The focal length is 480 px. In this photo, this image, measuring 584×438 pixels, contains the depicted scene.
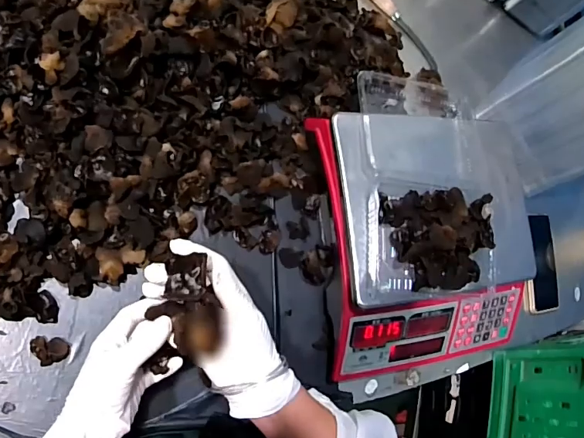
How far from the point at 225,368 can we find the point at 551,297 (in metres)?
0.650

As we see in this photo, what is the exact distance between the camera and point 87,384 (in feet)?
1.145

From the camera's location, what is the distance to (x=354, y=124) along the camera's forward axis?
539mm

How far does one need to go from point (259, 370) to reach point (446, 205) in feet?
0.882

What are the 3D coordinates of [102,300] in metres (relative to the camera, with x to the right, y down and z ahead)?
(-0.211, 0.095, 0.506)

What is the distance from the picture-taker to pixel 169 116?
0.532 metres

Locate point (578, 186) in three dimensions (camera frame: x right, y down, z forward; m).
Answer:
(0.620, -0.053, 0.879)

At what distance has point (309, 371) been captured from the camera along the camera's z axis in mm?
591

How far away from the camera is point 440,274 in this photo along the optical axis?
51.0cm

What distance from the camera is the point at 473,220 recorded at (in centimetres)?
52.7

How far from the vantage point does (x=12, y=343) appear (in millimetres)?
455

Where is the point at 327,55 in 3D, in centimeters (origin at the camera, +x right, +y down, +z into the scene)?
(6.0, -23.6, 67.6)

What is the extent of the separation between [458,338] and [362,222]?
234 mm

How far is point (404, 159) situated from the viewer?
56.6cm

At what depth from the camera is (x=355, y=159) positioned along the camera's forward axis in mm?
536

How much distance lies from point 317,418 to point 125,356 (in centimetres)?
17.3
